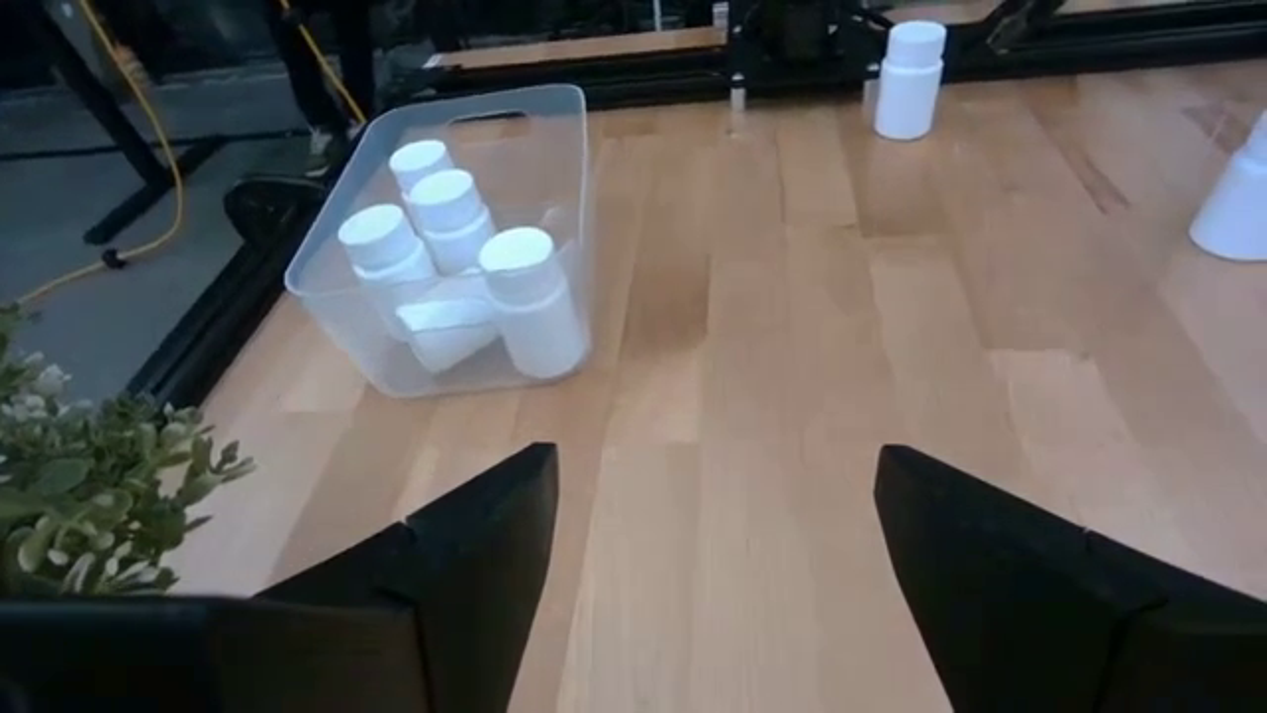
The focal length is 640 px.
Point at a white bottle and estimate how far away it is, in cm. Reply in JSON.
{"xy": [917, 38], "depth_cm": 42.5}
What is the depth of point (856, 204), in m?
0.419
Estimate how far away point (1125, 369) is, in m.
0.300
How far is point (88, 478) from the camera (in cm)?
13.2
